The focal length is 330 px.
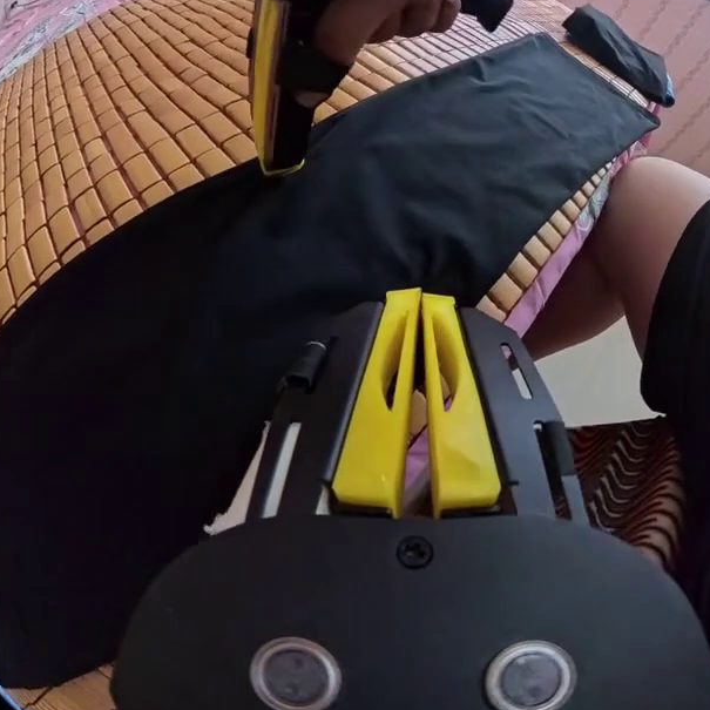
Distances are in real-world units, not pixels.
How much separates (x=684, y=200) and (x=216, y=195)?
0.403 meters

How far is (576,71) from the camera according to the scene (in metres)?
0.290

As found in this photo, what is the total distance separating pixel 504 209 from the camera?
8.11 inches

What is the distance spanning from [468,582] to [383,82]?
0.349 meters

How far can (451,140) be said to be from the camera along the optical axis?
8.53 inches

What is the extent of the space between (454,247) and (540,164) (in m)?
0.138

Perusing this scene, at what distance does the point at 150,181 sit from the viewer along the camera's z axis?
201 millimetres

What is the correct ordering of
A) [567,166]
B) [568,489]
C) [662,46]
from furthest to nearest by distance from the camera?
[662,46], [567,166], [568,489]

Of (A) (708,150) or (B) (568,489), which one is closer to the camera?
(B) (568,489)

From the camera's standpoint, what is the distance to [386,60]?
0.834 feet

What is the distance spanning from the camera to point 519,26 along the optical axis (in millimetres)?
336

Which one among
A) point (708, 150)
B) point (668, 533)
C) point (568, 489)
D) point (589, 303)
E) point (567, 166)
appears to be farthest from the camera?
point (708, 150)

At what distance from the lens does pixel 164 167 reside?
205mm

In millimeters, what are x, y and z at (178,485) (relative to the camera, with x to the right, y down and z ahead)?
(-90, 67, 154)

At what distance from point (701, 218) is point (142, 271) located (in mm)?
433

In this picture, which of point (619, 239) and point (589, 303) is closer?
point (619, 239)

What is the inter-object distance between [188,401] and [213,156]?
0.570 feet

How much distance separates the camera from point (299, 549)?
55 millimetres

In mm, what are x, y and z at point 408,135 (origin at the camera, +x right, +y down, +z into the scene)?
(35, -166, 214)

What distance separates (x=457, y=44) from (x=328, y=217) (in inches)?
13.65

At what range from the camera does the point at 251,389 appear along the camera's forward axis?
16.7 centimetres

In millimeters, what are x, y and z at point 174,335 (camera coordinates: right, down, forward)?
(-98, -7, 169)

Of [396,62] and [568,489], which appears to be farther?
[396,62]
